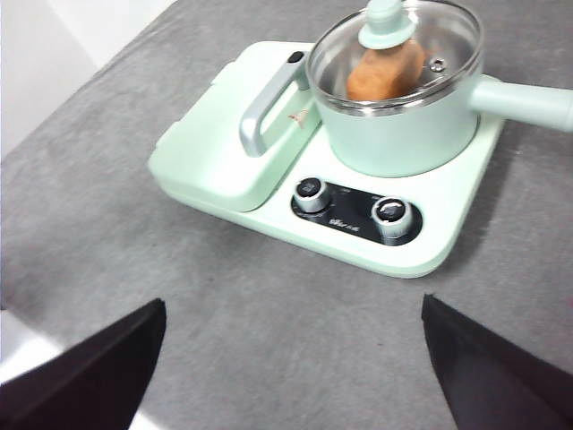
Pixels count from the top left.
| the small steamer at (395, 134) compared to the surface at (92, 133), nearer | the small steamer at (395, 134) |
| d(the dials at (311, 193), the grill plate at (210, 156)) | 132mm |
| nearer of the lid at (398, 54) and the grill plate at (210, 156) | the lid |
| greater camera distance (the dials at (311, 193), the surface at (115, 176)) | the surface at (115, 176) |
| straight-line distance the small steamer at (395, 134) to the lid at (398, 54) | 76mm |
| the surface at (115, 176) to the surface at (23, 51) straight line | 1002mm |
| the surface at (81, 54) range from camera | 1462mm |
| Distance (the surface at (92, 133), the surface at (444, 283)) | 647mm |
